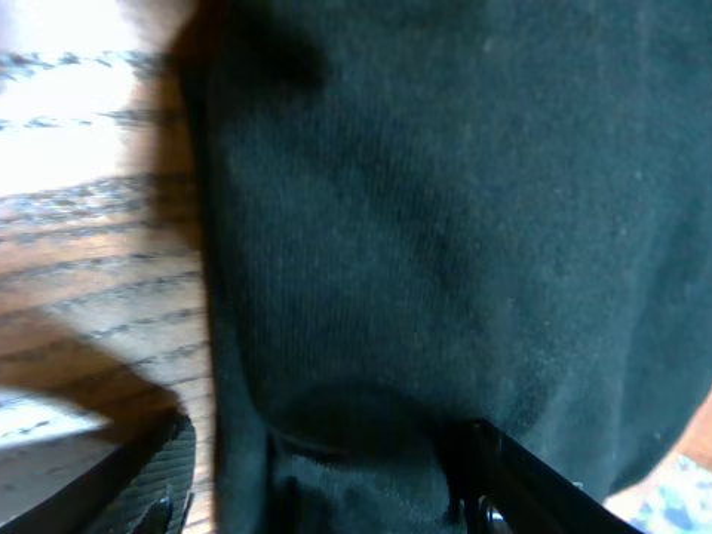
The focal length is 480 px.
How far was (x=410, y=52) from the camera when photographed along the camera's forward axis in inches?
2.77

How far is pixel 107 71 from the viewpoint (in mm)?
63

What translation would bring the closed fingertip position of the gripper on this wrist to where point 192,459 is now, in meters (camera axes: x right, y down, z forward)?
(-0.027, 0.005, 0.002)

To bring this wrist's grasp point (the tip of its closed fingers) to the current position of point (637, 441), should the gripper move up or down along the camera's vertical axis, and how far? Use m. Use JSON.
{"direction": "down", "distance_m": 0.023}

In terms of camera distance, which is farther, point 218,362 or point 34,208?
point 218,362

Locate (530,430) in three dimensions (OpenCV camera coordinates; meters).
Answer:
(0.043, 0.040, 0.120)

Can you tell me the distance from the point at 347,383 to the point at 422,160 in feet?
0.144

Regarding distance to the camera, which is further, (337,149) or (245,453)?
(245,453)

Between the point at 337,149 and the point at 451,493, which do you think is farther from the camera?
the point at 451,493

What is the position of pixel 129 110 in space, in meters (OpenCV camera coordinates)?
(-0.032, -0.022, 0.066)

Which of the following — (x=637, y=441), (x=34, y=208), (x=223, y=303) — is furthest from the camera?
(x=637, y=441)

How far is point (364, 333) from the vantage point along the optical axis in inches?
3.50

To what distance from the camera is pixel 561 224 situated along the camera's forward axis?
0.100 m

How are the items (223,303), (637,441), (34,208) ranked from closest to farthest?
(34,208) → (223,303) → (637,441)

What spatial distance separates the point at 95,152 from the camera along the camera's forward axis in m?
0.065

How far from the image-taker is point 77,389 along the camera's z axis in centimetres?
7.7

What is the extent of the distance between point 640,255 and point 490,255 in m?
0.051

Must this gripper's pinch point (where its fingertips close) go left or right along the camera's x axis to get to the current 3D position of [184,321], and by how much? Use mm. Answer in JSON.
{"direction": "left", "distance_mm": 25}

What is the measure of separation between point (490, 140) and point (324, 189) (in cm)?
3.0

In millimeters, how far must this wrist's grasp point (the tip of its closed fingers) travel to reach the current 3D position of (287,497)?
24

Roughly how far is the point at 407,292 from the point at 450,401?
0.092ft

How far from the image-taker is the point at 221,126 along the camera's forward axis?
0.069 m

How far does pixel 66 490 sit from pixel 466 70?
8.2cm

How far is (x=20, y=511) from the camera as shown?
78mm

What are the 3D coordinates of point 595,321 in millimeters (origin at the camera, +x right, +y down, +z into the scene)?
(57, 13, 118)

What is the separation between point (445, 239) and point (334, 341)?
0.089 feet

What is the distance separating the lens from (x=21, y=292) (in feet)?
0.215
